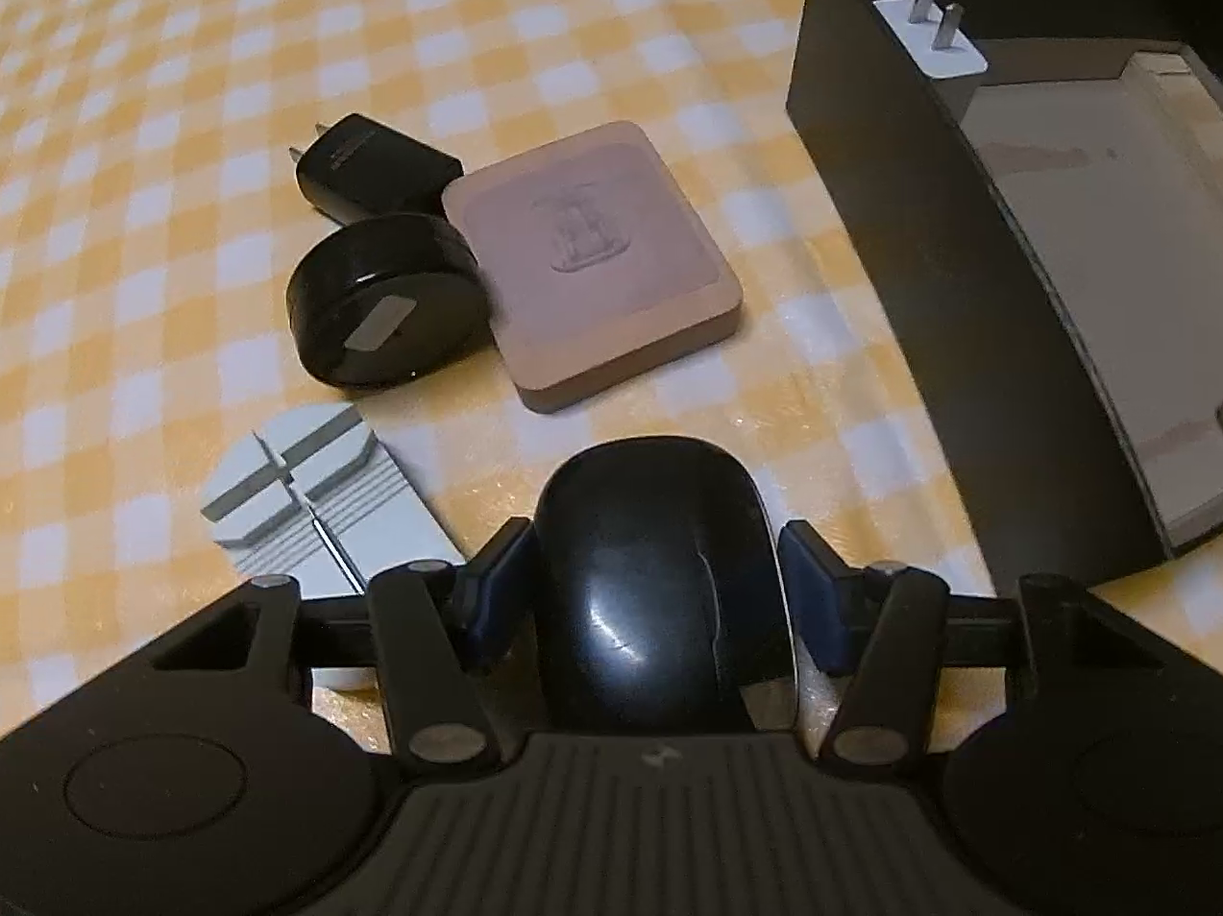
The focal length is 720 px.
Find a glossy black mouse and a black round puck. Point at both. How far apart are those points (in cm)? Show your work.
Glossy black mouse: at (650, 532), depth ≈ 13.2 cm
Black round puck: at (382, 301), depth ≈ 15.5 cm
Difference in the image plane ≈ 7.7 cm
Depth difference = 15.5 - 13.2 = 2.3 cm
Distance = √(difference in the image plane² + depth difference²) = √(7.7² + 2.3²) = 8.0 cm
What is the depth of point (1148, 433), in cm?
17.9
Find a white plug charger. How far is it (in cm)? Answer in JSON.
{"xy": [934, 37], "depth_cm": 17.9}
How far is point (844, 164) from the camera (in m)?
0.20
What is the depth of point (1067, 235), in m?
0.21
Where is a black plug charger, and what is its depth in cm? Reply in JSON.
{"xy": [369, 168], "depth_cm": 19.2}
